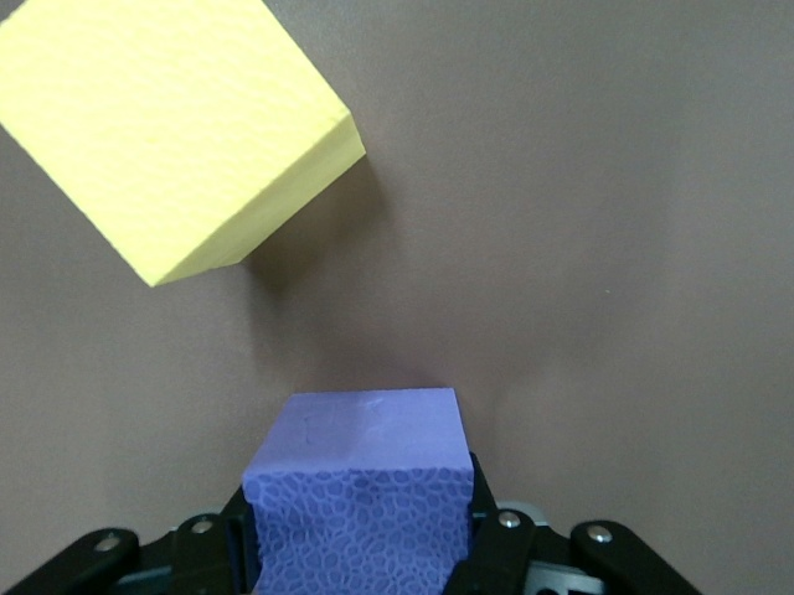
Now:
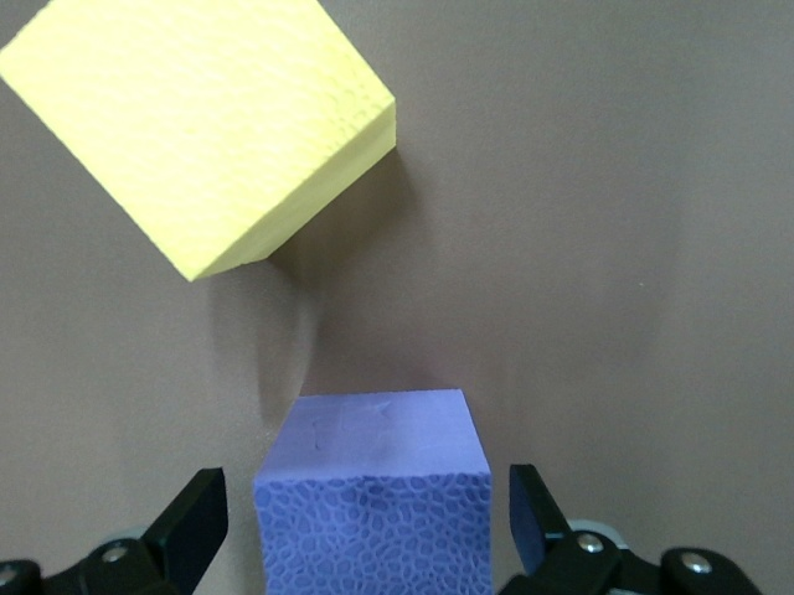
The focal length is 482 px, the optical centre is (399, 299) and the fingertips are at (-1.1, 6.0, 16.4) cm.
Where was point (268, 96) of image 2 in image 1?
[226, 108]
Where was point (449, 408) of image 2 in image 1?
[439, 406]
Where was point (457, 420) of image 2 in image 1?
[445, 417]
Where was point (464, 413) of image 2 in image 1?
[453, 410]
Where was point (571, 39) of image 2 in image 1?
[538, 50]
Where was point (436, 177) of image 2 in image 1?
[405, 185]
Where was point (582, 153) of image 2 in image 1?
[549, 162]
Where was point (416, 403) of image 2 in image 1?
[407, 401]
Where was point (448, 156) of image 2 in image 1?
[417, 164]
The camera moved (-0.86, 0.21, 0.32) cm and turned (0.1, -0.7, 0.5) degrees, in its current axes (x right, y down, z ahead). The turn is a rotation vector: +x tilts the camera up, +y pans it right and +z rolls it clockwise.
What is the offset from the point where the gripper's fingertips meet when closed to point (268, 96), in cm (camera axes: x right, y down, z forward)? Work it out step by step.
Same point in image 1: (226, 108)
Lens distortion: small
Corrected for the turn = (226, 108) rotated by (-0.1, 0.7, -0.5) degrees = (231, 111)
Parallax in x = 231 − 268 = -37 px
Pixels from centre = 231 − 399 = -168 px
Depth = (focal length × move right − pixels from centre × move ahead) ÷ parallax = (482 × (-0.86) − (-168) × 0.32) ÷ (-37) = (-414.52 − (-53.76)) ÷ (-37) = -360.76 ÷ (-37) = 9.8 cm
Right of the camera = (x − centre x) × depth ÷ focal length = (268 − 399) × 9.8 ÷ 482 = -2.7 cm
Down from the camera = (y − centre y) × depth ÷ focal length = (96 − 299) × 9.8 ÷ 482 = -4.1 cm
From the fingertips = (right, down, depth) − fingertips = (-2.7, -4.1, 9.8) − (-1.1, 6.0, 16.4) = (-1.6, -10.1, -6.6) cm
Between the fingers? no
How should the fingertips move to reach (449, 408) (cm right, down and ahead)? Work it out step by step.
Same point in image 1: (439, 406)
Lens distortion: small
Corrected for the turn = (439, 406) rotated by (-0.1, 0.7, -0.5) degrees = (446, 407)
Parallax in x = 446 − 449 = -3 px, too small to triangulate
Depth by eye ≈ 16.0 cm
Right of the camera = (x − centre x) × depth ÷ focal length = (449 − 399) × 16.0 ÷ 482 = 1.7 cm
Down from the camera = (y − centre y) × depth ÷ focal length = (408 − 299) × 16.0 ÷ 482 = 3.6 cm
From the fingertips = (right, down, depth) − fingertips = (1.7, 3.6, 16.0) − (-1.1, 6.0, 16.4) = (2.8, -2.4, -0.4) cm
Between the fingers? no
